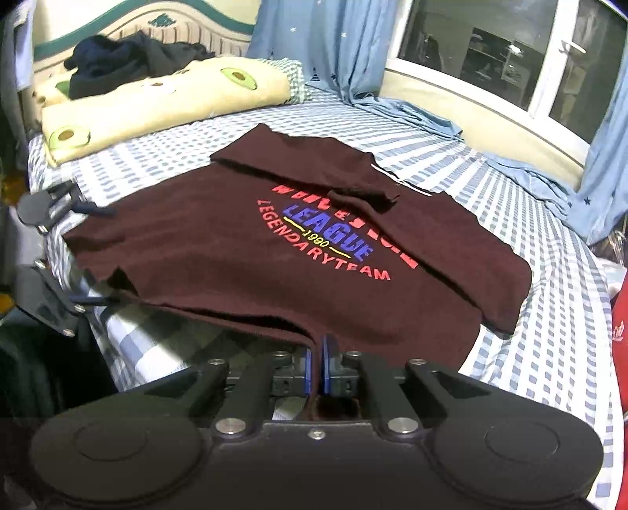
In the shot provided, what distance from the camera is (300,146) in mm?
647

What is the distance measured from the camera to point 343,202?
1.566 ft

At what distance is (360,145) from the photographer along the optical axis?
0.794m

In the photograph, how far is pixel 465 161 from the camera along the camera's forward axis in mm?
969

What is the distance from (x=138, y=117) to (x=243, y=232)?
0.554m

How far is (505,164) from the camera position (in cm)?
107.5

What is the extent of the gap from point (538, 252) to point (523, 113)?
0.972m

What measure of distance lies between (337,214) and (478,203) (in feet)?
1.483

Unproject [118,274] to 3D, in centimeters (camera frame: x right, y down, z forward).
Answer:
(-22.8, 0.4, 28.1)

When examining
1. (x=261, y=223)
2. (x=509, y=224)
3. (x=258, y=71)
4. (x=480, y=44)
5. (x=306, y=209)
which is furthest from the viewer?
(x=480, y=44)

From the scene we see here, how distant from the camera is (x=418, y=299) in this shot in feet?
1.178

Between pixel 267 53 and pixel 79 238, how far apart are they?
6.004 ft

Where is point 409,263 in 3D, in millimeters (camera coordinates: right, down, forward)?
(133, -13, 411)

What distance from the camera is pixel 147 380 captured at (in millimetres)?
230

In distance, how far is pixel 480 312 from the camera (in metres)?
0.353

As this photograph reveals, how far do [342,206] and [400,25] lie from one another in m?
1.462

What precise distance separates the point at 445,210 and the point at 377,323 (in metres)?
0.377

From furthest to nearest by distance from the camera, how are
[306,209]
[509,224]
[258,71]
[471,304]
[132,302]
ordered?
[258,71] → [509,224] → [306,209] → [471,304] → [132,302]

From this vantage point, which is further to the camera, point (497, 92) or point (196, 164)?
point (497, 92)

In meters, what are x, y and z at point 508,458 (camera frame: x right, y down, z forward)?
(0.037, 0.036, 0.039)

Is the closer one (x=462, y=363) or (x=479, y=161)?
(x=462, y=363)

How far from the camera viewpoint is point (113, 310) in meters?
0.266
